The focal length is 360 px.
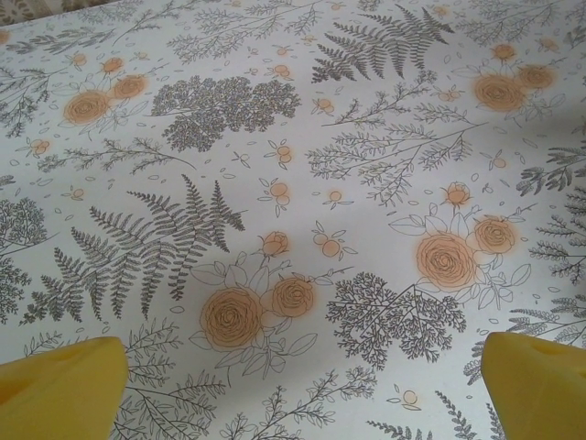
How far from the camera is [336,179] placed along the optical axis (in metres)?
0.275

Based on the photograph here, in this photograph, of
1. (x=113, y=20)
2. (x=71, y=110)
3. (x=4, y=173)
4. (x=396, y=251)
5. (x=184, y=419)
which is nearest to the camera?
(x=184, y=419)

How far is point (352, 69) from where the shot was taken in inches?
13.03

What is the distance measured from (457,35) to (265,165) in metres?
0.240

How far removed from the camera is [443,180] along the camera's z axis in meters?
0.271

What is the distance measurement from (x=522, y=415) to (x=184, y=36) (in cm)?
40.1

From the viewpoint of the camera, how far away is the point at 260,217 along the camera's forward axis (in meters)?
0.261

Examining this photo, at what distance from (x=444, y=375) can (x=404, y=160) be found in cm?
15.6

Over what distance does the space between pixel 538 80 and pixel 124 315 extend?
389 millimetres

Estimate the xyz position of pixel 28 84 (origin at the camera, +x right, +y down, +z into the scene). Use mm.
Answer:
(-255, -129, 337)

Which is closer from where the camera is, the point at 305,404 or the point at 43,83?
the point at 305,404

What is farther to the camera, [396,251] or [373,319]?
[396,251]

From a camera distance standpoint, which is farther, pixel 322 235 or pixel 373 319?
pixel 322 235

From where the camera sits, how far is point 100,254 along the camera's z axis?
0.252 meters

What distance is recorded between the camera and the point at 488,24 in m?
0.355

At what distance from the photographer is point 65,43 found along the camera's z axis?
1.193 ft

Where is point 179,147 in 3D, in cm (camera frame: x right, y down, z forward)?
(-9.6, -6.1, 29.4)

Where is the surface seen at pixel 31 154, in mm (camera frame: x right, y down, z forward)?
(-222, -56, 297)

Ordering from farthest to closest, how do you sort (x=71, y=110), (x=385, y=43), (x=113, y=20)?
(x=113, y=20) > (x=385, y=43) > (x=71, y=110)

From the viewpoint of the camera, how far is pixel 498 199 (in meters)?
0.262

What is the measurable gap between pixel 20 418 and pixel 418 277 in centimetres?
21.7

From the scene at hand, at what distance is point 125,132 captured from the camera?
0.304 m

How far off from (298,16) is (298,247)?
0.261m
